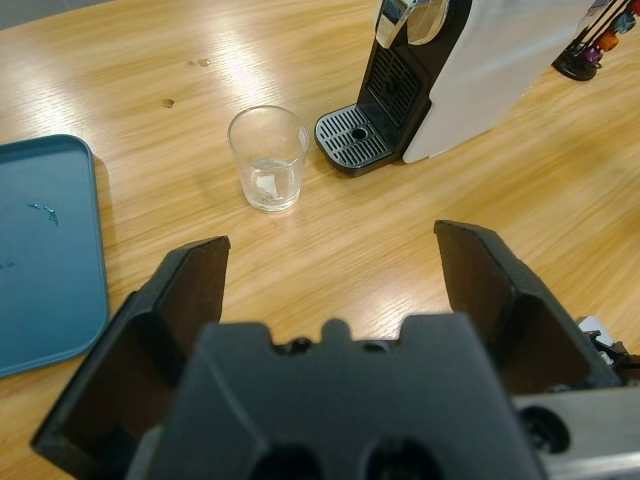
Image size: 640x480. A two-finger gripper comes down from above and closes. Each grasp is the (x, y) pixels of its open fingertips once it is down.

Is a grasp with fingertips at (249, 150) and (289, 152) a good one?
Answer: No

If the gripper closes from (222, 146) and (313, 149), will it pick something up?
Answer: Yes

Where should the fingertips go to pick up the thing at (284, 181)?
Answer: [[221, 146], [314, 150]]

